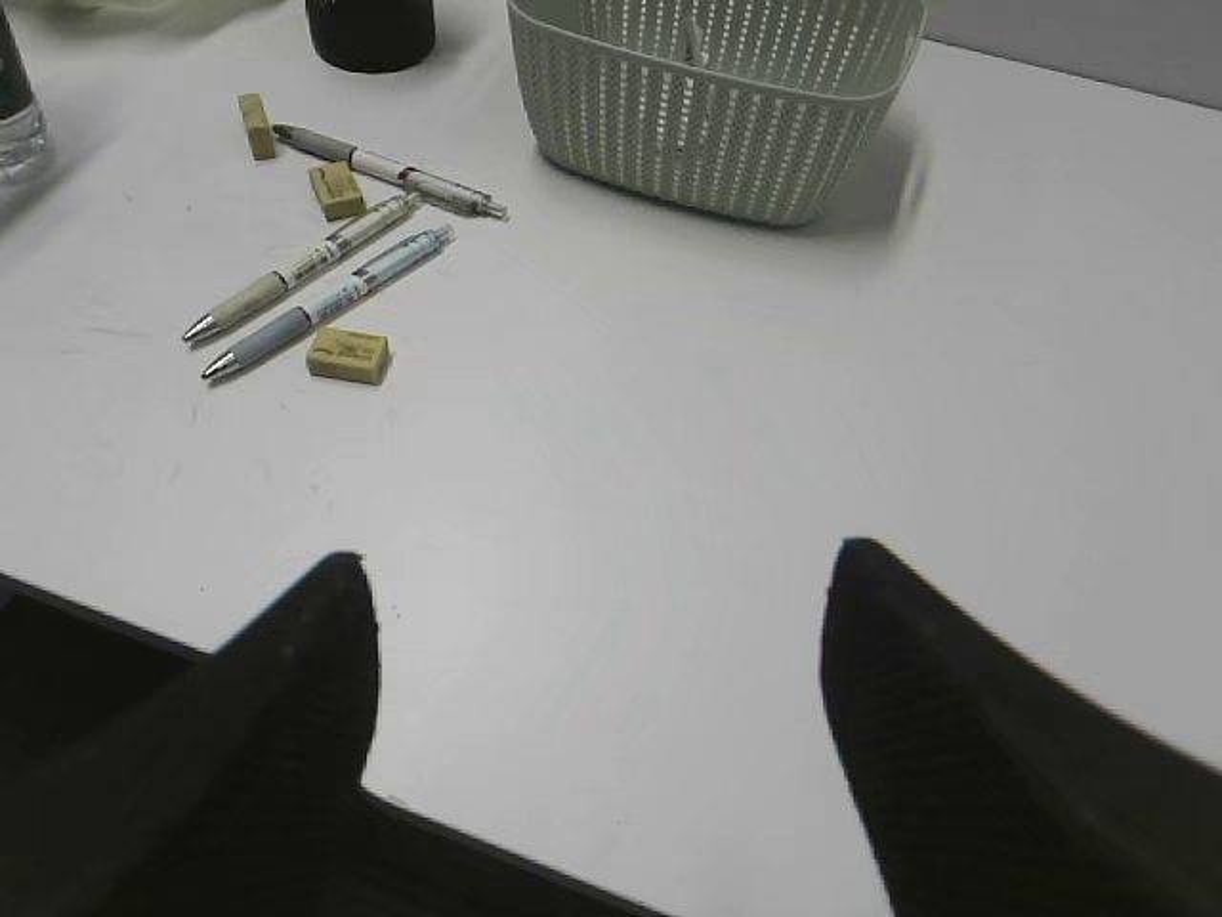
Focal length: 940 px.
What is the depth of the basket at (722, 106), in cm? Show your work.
Physical span ≈ 18.6 cm
Edge pixels: (527, 112), (884, 112)
Span in pixels = 884 - 527 = 357 px
Depth = focal length * physical span / span in pixels = 940 * 18.6 / 357 = 49.0 cm
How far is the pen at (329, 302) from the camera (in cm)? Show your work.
Physical span ≈ 14.4 cm
Edge pixels: (206, 379), (450, 228)
Span in pixels = sqrt((450 - 206)^2 + (379 - 228)^2) = 287 px
Depth = focal length * physical span / span in pixels = 940 * 14.4 / 287 = 47.2 cm
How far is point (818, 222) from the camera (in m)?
0.522
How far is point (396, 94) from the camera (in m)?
0.570
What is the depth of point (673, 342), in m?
0.458
